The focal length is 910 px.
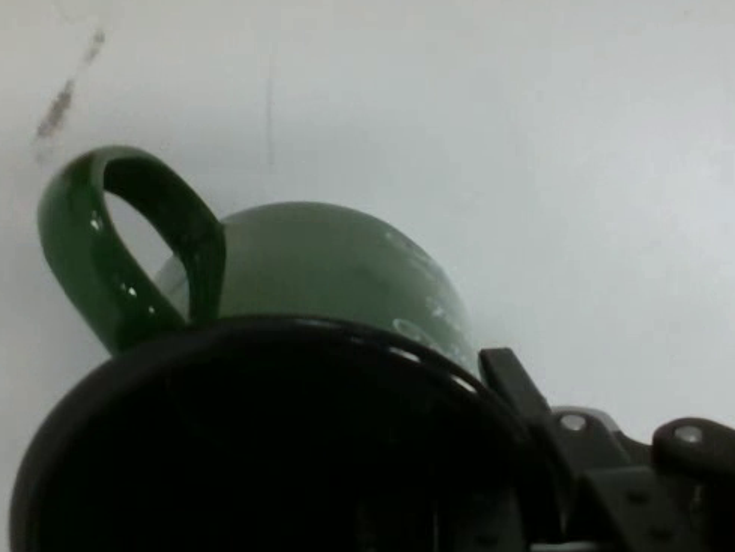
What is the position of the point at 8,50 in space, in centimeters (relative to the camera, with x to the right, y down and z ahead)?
(-11.6, -7.3, 29.4)

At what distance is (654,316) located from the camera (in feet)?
1.03

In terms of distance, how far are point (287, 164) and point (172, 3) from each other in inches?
2.44

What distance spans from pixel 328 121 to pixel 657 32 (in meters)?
0.11

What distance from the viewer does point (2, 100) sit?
0.979 ft

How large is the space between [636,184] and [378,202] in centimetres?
8.5

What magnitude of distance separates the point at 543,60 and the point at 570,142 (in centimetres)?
2.9

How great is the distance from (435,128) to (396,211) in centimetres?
3.0

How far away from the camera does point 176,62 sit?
0.954ft

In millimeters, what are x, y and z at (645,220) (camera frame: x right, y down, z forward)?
(92, -18, 309)

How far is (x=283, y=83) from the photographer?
0.960 ft

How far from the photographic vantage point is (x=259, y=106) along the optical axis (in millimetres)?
298

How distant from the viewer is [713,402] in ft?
1.05

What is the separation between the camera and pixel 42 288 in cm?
30.9

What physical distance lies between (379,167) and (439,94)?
1.20 inches

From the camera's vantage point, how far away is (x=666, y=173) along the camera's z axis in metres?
0.31

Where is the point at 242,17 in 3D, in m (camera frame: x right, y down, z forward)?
(-0.039, -0.082, 0.289)

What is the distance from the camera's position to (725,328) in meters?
0.32
